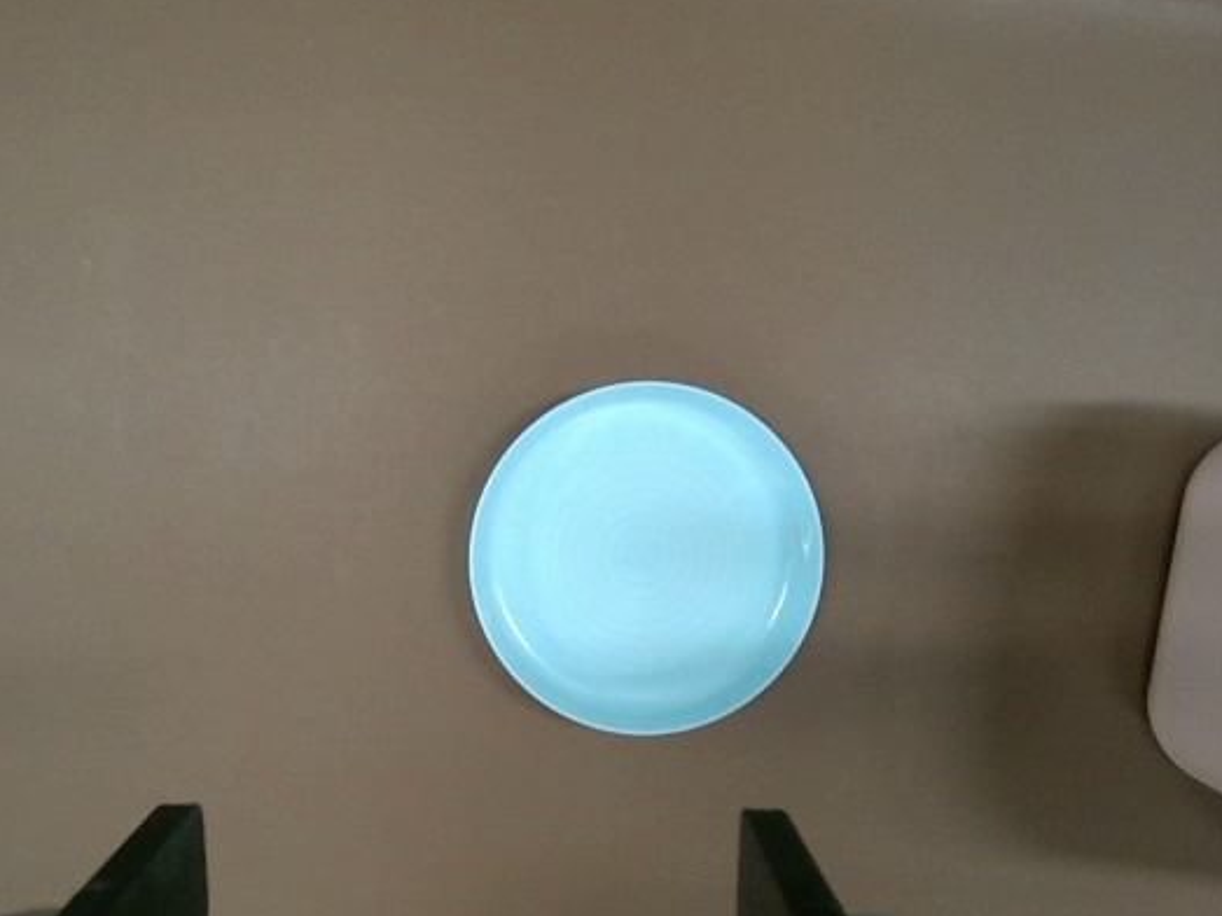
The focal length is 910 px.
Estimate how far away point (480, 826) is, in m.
0.502
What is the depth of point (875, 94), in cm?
47.8
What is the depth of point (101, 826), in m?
0.499
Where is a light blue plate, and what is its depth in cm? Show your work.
Position in the image: (648, 529)
Edge pixels: (567, 716), (725, 401)
Apparent size = √((725 − 567)² + (716 − 401)²) = 352 px
Actual size ≈ 18.6 cm
Distance = focal length × actual size ÷ apparent size = 910 × 18.6 ÷ 352 = 48.1 cm
